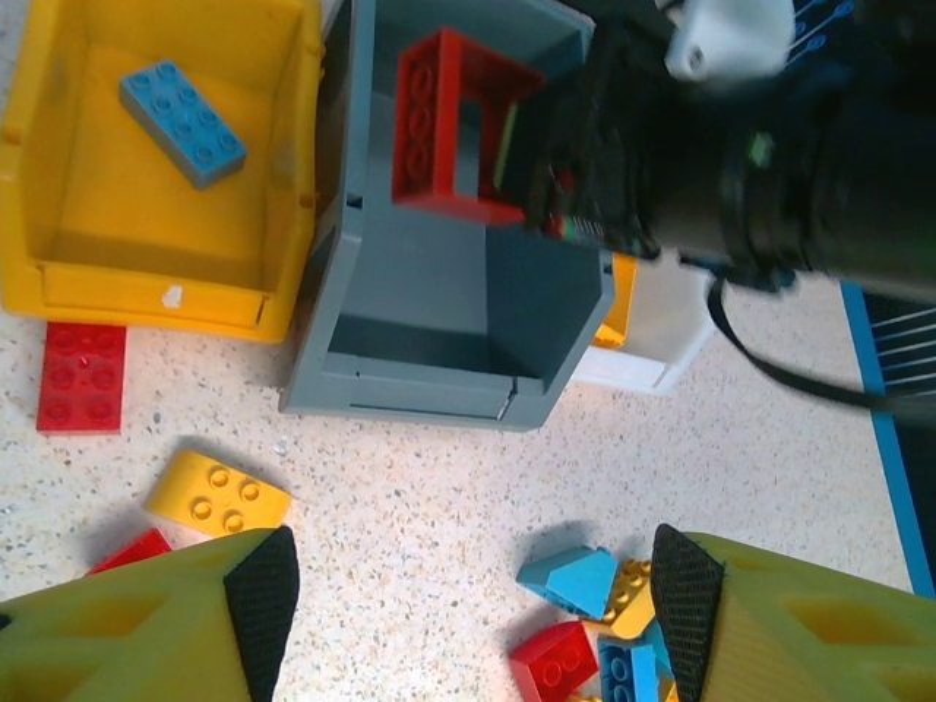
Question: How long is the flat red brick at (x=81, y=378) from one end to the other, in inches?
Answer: 2.0 in

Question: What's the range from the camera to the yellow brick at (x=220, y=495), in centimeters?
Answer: 27.3 cm

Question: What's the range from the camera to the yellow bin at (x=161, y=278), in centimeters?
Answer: 26.1 cm

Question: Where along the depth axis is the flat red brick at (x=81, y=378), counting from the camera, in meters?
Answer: 0.256 m

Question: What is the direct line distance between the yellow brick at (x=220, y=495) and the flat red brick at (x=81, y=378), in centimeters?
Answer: 8.2 cm

